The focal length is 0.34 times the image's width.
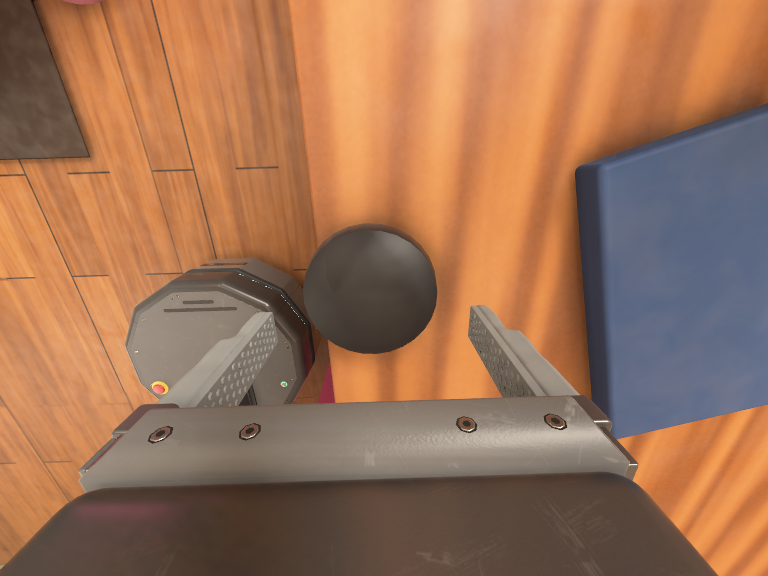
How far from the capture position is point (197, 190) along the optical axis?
0.896 m

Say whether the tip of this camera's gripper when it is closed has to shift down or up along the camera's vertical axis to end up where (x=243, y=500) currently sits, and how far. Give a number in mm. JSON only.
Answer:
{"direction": "down", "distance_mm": 17}

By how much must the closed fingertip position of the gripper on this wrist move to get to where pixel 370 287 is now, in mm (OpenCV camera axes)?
(-2, -21, 8)

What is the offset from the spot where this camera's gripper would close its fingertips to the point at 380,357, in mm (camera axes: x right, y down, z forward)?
(4, 36, 67)

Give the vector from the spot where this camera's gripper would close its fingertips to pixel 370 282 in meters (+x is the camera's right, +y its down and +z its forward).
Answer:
(-0.001, -0.024, 0.007)

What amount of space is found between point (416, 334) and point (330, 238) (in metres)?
0.084

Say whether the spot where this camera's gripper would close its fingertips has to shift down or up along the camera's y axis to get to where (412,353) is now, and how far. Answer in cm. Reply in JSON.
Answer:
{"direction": "down", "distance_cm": 3.2}

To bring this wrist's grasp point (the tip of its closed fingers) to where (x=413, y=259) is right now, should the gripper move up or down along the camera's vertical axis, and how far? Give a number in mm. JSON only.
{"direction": "up", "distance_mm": 38}

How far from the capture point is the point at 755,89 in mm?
165

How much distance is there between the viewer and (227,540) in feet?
0.148

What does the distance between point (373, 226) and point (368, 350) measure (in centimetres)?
8.3

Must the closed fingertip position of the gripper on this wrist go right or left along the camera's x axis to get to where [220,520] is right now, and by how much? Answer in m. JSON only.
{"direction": "left", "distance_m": 0.021}

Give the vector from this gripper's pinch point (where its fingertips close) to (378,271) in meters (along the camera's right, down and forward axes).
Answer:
(0.003, -0.030, 0.004)

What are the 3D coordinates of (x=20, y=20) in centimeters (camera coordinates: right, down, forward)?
(-93.7, -68.9, 72.9)

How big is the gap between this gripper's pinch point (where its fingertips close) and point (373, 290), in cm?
2.1

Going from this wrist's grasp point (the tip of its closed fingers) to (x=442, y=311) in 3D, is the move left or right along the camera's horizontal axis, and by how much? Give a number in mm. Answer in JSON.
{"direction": "right", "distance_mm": 51}

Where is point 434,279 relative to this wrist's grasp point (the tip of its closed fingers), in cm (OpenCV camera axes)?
(3.8, -2.6, 1.5)

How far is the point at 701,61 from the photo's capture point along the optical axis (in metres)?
0.159

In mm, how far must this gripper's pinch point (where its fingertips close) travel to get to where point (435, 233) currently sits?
78

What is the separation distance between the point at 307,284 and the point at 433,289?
0.259 ft
